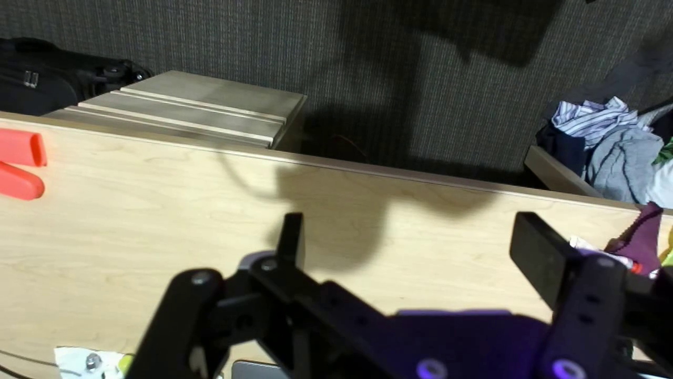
which nearer the drawer cabinet at (200, 108) vs the spot at (485, 218) ... The spot at (485, 218)
which nearer the spot at (569, 320) vs the spot at (469, 111) ... The spot at (569, 320)
which nearer the spot at (2, 122) vs the spot at (414, 336) ... The spot at (414, 336)
which nearer the spot at (103, 323) vs the spot at (271, 32) ... The spot at (103, 323)
direct distance the drawer cabinet at (200, 108)–the spot at (271, 32) ... 45.9 cm
range the spot at (103, 323) to the spot at (569, 320) ... 70.1 cm
the spot at (414, 336) → the spot at (2, 122) length ... 57.8 cm
3D distance between the spot at (485, 218) and the spot at (469, 111) ... 81.7 cm
